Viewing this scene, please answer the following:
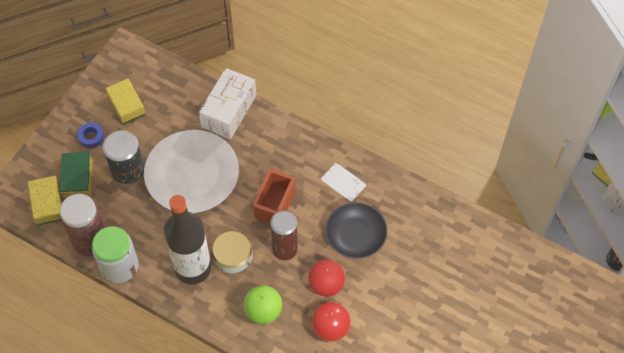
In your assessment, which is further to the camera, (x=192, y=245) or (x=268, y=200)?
(x=268, y=200)

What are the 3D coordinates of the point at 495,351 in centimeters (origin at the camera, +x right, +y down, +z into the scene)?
(36.6, 35.0, 213.9)

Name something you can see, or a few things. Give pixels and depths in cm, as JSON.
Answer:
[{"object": "bin", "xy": [274, 195], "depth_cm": 229.9}, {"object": "can", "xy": [123, 157], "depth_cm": 222.0}]

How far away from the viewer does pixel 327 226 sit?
2.239 metres

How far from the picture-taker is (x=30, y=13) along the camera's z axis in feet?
9.886

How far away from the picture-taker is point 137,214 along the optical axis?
228.0 centimetres

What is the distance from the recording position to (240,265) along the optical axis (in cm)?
219.1

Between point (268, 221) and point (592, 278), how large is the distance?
68.3 centimetres

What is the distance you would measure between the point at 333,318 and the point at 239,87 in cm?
57.5

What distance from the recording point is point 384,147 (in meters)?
3.390

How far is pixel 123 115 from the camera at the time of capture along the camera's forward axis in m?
2.355

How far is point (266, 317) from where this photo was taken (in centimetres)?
211.6

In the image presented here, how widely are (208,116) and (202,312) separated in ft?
1.411

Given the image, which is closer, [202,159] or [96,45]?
[202,159]

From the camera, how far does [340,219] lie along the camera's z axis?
7.431 feet

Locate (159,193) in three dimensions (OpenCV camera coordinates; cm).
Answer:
(-32.6, 3.7, 228.9)

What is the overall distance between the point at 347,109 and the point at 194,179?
1.217 m

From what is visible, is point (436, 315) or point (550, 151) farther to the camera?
point (550, 151)
